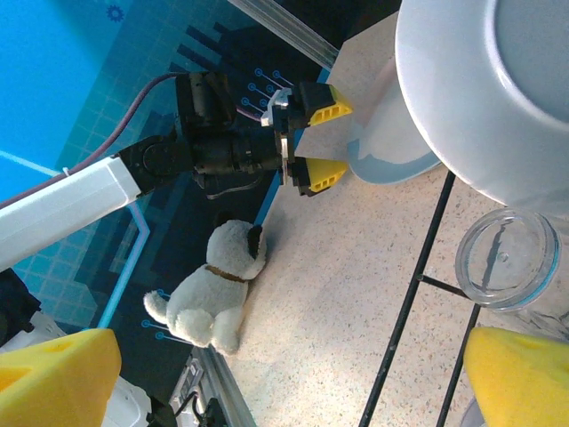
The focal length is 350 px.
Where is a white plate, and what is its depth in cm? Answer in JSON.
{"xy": [483, 64], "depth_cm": 18.9}
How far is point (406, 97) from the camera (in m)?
0.203
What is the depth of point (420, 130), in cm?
20.2
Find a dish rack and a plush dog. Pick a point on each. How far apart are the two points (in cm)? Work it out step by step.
Dish rack: pixel (418, 277), depth ~ 20.3 cm
Plush dog: pixel (202, 313), depth ~ 60.5 cm
Difference across the image ~ 25.9 cm
Depth difference = 60.5 - 20.3 = 40.2 cm
Straight-line distance = sqrt(difference across the image**2 + depth difference**2) = sqrt(25.9**2 + 40.2**2) = 47.8 cm
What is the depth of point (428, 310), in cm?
32.3
